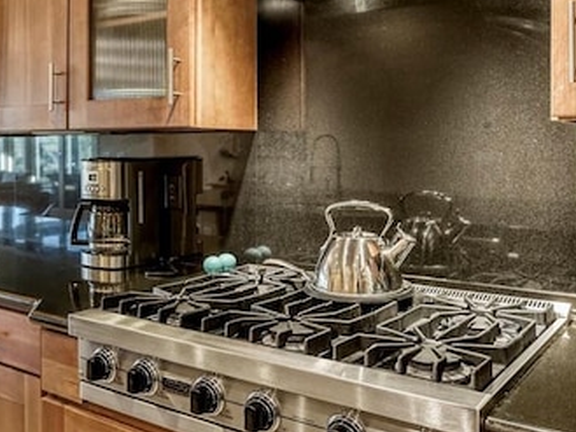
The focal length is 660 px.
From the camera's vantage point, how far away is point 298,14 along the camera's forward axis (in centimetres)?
193

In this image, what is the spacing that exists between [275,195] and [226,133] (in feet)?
0.87

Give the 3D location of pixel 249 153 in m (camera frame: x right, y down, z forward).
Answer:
(-0.12, -0.20, 2.07)

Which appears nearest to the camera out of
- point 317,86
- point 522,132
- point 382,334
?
point 382,334

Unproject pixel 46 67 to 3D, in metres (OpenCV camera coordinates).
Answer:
(-0.77, -0.47, 2.02)

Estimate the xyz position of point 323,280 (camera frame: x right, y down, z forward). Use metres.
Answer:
(0.08, 0.15, 1.59)

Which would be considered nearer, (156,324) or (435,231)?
(156,324)

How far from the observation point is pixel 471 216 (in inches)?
67.7

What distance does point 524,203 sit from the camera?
1.64 m

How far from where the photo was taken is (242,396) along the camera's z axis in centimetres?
125

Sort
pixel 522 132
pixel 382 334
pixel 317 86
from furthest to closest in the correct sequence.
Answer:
pixel 317 86 > pixel 522 132 > pixel 382 334

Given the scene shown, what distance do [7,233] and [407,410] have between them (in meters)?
2.05

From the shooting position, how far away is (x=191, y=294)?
63.5 inches

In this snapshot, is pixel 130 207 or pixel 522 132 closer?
pixel 522 132

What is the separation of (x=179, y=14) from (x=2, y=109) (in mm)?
815

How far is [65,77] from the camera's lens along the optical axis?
1.97m

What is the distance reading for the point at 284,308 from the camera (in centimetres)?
149

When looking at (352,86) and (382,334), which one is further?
(352,86)

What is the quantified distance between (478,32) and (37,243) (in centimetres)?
171

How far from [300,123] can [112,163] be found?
22.8 inches

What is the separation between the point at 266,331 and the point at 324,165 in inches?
29.2

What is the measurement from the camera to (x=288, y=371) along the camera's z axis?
1.18 metres

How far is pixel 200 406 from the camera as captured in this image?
130cm
